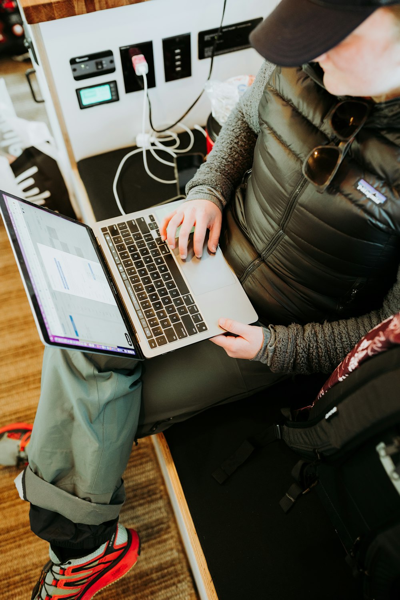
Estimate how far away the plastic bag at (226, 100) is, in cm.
119.2
